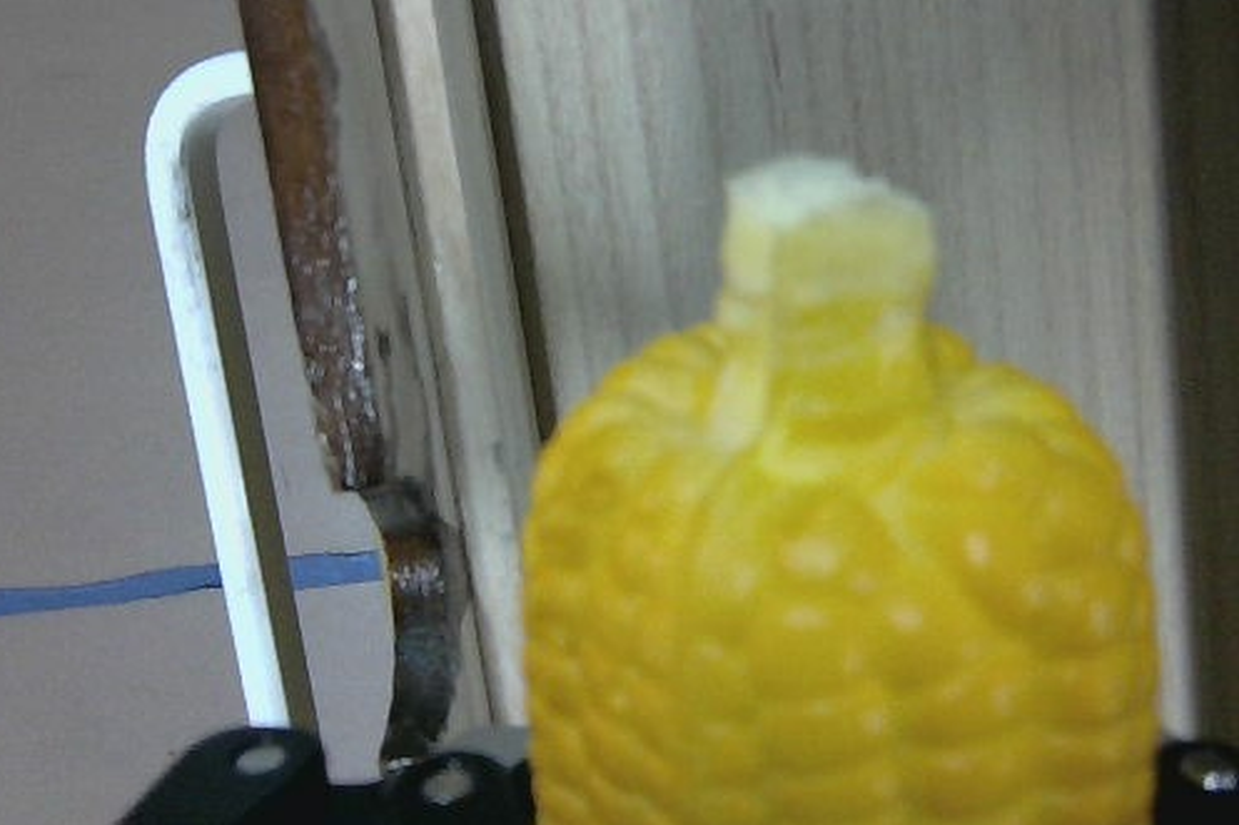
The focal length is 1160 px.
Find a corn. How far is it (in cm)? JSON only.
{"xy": [841, 596], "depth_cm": 9.1}
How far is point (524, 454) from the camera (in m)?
0.189
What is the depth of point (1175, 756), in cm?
11.0
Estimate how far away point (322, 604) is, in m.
0.360
